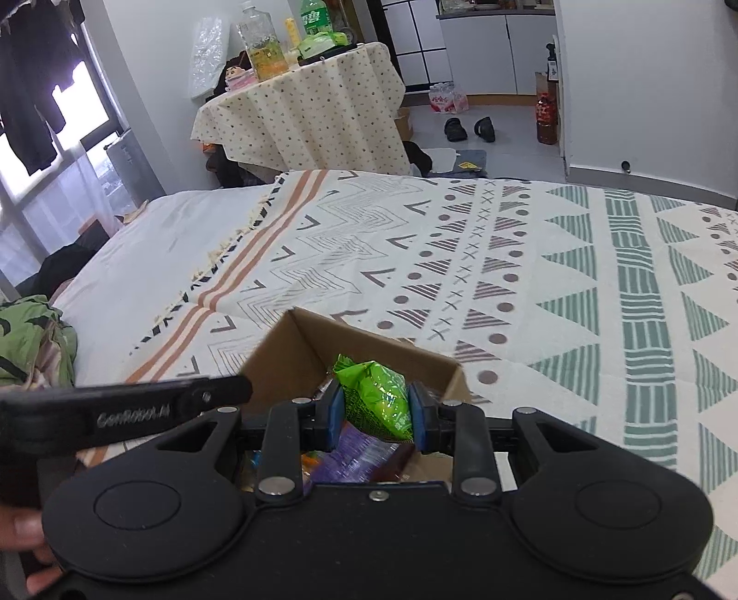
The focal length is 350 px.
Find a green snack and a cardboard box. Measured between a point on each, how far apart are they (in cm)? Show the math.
Green snack: at (377, 409), depth ≈ 12.4 cm
Cardboard box: at (290, 363), depth ≈ 29.2 cm
Offset across the image ≈ 7.8 cm
Depth offset = 29.2 - 12.4 = 16.8 cm
Distance = √(offset across the image² + depth offset²) = √(7.8² + 16.8²) = 18.5 cm
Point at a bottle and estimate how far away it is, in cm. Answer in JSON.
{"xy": [257, 32], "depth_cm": 58.9}
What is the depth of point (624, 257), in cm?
35.4
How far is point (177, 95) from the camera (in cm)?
121.6
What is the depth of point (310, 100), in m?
0.70
